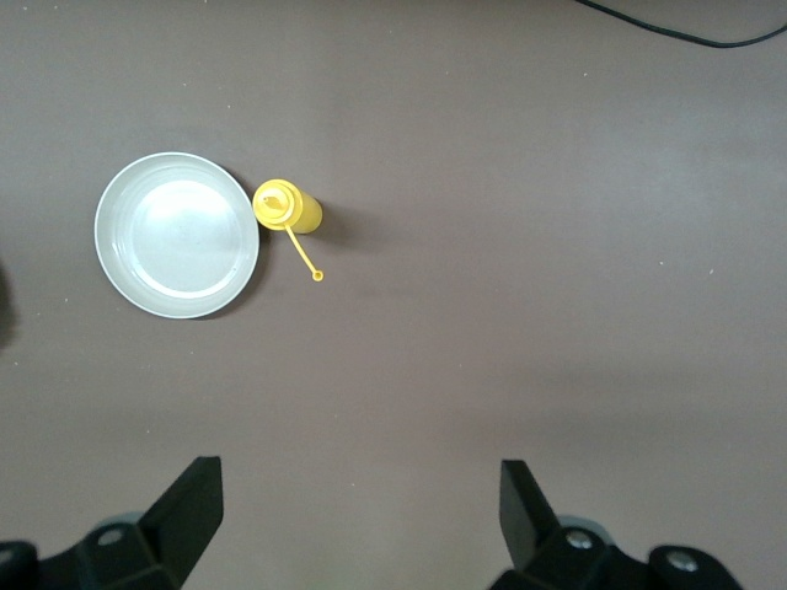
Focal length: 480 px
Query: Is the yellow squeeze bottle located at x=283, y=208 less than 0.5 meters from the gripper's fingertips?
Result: yes
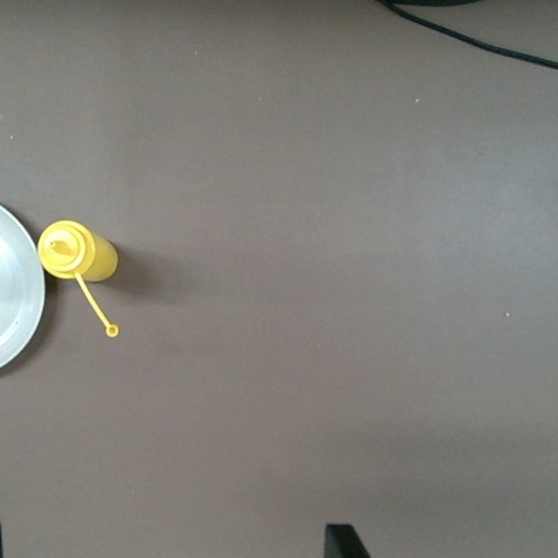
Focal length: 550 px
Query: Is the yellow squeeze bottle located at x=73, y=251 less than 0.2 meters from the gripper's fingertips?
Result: no
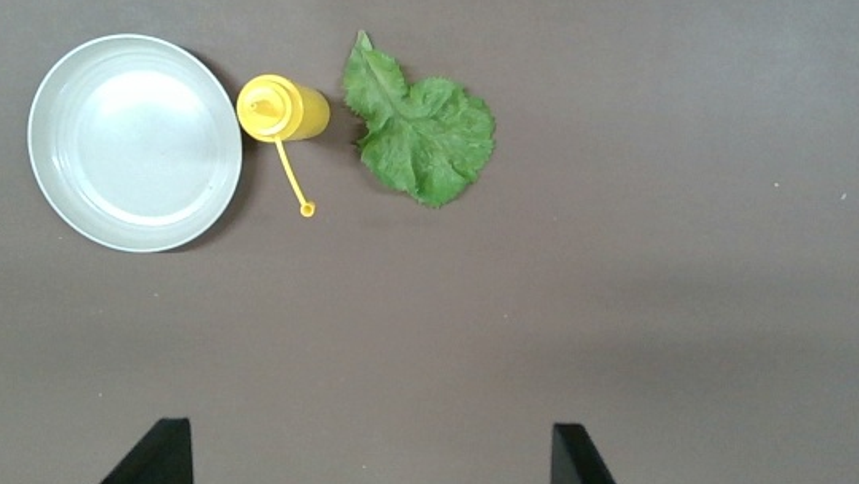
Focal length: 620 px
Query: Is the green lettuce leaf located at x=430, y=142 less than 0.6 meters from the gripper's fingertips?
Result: yes
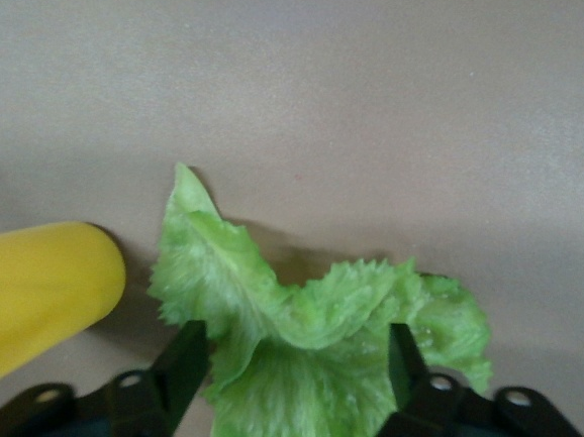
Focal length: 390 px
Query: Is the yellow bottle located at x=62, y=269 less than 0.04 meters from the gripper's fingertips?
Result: no
